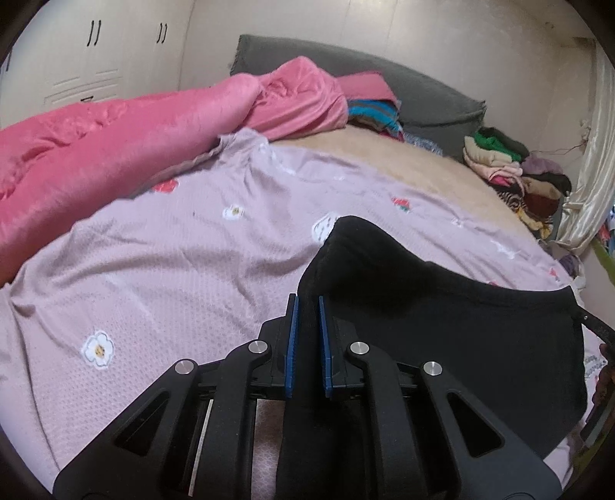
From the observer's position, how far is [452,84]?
1.427 meters

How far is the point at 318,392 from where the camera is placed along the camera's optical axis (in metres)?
0.106

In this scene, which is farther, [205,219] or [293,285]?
[205,219]

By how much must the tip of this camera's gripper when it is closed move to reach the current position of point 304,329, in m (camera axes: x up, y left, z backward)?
(-0.012, 0.001, 0.003)

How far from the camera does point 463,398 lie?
4.5 centimetres

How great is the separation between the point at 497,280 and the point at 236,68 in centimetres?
219.2

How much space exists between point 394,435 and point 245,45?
7.514ft

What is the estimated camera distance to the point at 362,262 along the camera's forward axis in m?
0.155

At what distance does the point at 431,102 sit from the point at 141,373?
2.127m

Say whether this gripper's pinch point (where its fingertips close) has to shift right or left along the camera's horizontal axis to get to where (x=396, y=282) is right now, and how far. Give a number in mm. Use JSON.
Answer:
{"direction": "right", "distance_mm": 65}

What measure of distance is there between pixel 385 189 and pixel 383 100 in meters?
1.183

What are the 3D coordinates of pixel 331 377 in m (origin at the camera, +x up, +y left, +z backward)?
(-0.040, -0.007, -0.064)

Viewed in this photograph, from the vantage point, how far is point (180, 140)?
13.66 inches

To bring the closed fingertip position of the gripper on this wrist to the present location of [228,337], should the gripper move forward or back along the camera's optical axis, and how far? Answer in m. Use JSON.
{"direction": "forward", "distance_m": 0.035}

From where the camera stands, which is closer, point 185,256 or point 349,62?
point 185,256

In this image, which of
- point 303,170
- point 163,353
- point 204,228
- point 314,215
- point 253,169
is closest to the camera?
point 163,353

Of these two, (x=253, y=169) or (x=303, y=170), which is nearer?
(x=253, y=169)

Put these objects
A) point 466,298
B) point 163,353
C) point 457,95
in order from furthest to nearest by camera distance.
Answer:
1. point 457,95
2. point 466,298
3. point 163,353

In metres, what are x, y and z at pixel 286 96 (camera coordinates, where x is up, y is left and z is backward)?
(0.681, 0.095, -0.930)

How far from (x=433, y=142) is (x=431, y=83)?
538mm

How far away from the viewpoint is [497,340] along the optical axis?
15.0 centimetres

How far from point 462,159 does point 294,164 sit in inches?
70.59

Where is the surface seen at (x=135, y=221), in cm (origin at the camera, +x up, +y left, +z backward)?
(3.0, 21.2, -23.6)

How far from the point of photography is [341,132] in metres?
1.077

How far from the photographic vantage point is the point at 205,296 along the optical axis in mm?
186

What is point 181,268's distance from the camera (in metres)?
0.203

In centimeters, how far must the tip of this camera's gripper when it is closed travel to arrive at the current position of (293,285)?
8.8
